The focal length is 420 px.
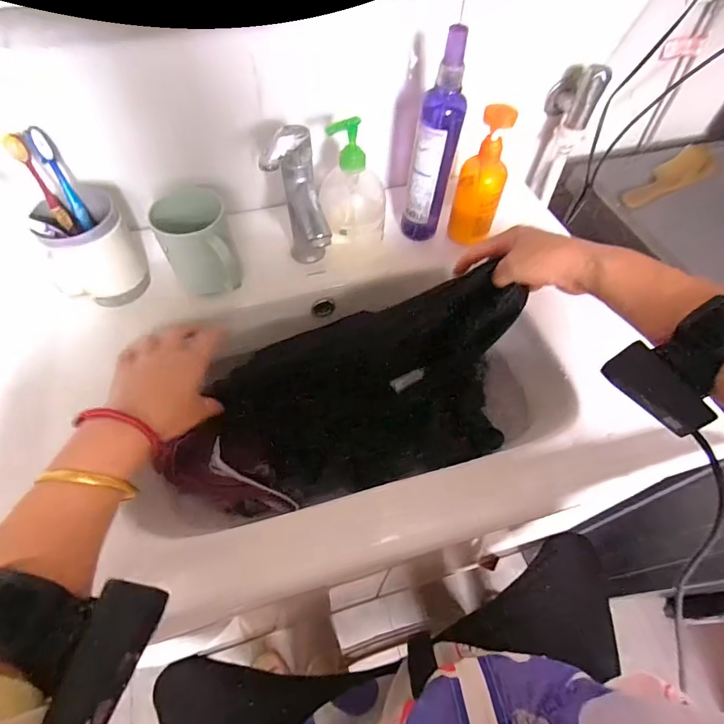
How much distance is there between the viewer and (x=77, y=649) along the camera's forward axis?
21.7 centimetres

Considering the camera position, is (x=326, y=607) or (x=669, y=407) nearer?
(x=669, y=407)

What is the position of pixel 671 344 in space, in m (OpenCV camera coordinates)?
(0.216, -0.012, 0.292)

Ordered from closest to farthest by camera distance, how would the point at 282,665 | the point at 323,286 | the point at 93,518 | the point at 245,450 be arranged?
the point at 93,518, the point at 245,450, the point at 323,286, the point at 282,665

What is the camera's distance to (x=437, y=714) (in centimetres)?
27.3

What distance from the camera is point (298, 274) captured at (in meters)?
0.551

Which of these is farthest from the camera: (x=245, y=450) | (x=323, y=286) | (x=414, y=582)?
(x=414, y=582)

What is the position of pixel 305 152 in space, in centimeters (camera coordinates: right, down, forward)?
(-5.9, -22.0, 43.9)

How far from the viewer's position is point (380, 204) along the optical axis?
1.735 ft

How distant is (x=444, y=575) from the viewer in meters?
1.045

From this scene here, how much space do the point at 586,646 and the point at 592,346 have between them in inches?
16.19

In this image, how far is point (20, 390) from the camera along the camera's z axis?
0.419 meters

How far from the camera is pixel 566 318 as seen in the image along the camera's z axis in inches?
19.12

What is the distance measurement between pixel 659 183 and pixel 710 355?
441mm

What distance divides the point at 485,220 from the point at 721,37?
388 mm

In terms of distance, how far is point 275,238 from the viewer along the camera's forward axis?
57.3cm

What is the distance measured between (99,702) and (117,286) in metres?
0.412

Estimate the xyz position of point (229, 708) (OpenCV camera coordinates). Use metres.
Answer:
(-0.170, 0.444, 0.535)

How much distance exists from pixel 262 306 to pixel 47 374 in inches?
9.53

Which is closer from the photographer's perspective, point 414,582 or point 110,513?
point 110,513

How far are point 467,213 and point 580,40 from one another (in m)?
0.258

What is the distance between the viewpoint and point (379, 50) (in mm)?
480

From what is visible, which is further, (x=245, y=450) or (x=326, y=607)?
(x=326, y=607)
